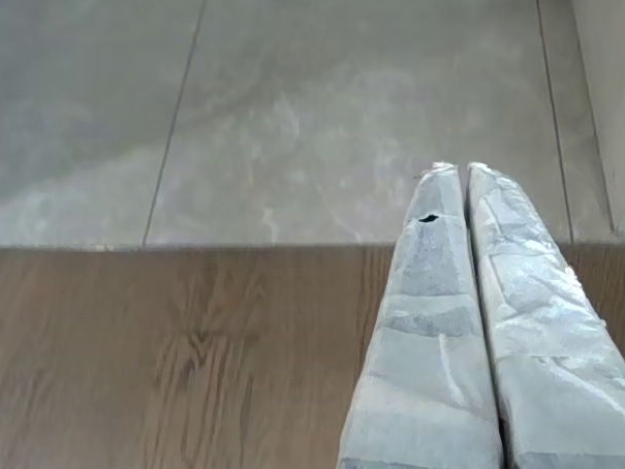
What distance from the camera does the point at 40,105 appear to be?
118.2 centimetres

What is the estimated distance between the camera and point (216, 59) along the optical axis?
1.192 m

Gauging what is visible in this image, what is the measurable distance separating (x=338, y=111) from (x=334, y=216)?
0.666 ft

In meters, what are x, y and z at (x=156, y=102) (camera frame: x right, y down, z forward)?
(-0.254, -0.217, 1.155)

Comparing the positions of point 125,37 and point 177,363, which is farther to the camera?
point 125,37

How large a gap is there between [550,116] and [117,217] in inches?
26.93

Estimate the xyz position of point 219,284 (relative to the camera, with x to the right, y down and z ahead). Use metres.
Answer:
(-0.125, 0.070, 0.960)

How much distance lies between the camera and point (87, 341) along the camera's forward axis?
0.941 m

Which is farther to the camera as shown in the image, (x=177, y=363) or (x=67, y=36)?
(x=67, y=36)

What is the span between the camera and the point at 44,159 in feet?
3.665

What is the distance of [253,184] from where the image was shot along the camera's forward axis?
104.3 centimetres

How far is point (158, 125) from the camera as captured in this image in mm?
1126

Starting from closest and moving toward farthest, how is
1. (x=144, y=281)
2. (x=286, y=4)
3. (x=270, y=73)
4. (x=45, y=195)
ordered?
(x=144, y=281) < (x=45, y=195) < (x=270, y=73) < (x=286, y=4)

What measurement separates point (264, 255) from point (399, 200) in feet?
0.690

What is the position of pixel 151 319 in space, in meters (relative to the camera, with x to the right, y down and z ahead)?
(-0.213, 0.115, 0.945)

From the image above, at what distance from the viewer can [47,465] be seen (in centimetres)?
86.4

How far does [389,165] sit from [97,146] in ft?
1.533

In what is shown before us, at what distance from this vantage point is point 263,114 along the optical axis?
111.3cm

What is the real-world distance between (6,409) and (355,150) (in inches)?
23.18

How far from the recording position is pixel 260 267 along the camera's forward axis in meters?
0.965

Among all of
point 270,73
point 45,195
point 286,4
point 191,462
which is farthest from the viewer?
point 286,4

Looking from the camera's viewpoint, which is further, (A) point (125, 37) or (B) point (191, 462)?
(A) point (125, 37)

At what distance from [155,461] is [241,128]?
1.698 feet
